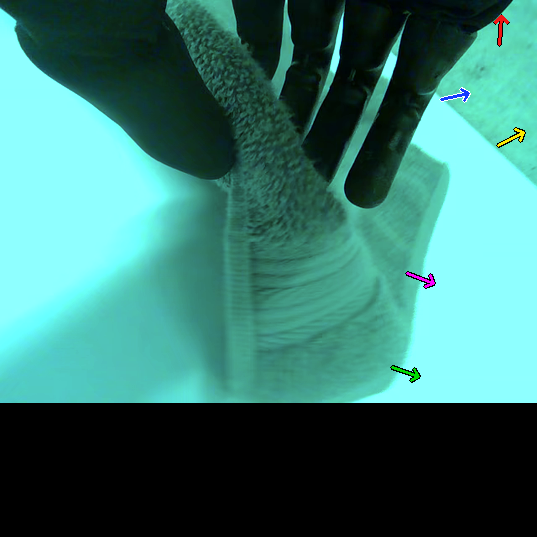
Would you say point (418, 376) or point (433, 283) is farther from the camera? Point (433, 283).
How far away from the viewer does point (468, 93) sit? About 23.7 inches.
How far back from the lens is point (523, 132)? About 22.4 inches.
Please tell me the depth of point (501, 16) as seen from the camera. About 21.1 inches.
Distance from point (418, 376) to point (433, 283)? About 4.0 inches.
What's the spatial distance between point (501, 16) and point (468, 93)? About 4.9 inches.
